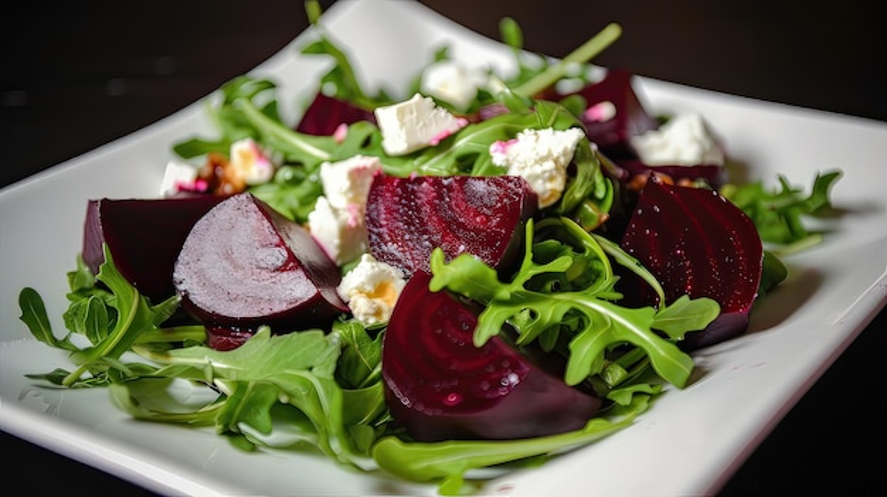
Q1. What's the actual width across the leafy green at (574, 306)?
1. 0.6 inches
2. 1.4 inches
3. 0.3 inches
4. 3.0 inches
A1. 2

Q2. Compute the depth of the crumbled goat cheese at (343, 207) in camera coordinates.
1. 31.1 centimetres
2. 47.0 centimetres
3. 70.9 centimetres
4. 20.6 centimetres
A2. 2

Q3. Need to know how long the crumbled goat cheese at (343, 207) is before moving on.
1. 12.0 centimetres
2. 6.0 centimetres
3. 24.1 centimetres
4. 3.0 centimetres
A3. 4

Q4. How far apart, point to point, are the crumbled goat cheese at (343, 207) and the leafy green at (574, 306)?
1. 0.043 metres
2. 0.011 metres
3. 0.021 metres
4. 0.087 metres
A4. 4

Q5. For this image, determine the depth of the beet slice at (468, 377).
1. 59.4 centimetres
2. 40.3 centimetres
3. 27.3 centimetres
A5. 2

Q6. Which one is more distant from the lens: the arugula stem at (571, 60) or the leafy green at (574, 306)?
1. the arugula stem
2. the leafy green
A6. 1

